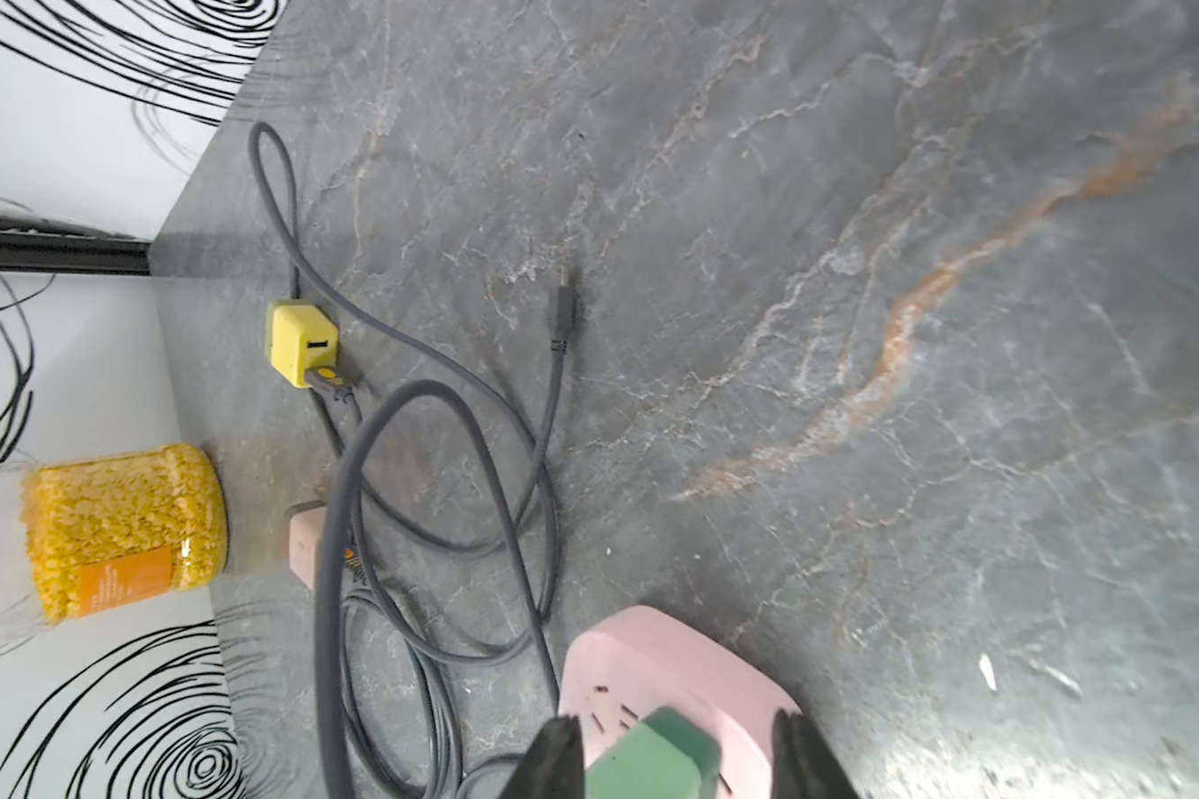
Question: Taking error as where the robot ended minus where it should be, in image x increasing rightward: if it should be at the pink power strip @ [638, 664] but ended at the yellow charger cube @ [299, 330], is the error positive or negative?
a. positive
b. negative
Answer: b

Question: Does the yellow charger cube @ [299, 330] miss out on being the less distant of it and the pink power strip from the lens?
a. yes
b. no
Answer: a

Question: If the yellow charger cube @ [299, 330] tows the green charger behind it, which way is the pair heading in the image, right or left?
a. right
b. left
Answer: b

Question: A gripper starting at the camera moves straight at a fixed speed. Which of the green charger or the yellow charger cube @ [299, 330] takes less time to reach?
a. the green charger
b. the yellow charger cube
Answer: a

